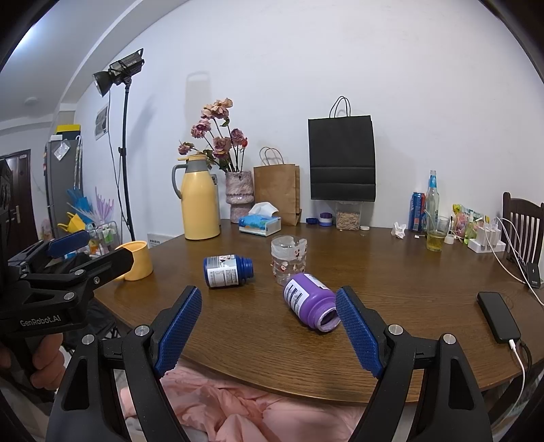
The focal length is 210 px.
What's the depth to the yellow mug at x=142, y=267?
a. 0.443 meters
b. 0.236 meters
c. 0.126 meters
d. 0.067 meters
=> a
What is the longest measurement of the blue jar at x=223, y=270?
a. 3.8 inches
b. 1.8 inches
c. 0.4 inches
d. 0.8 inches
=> a
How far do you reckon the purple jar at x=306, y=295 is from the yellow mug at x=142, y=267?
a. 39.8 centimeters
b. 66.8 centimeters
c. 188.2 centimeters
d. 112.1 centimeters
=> a
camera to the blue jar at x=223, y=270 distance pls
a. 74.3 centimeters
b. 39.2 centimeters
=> b
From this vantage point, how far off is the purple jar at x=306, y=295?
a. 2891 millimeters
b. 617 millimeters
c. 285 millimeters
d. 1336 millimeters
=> c
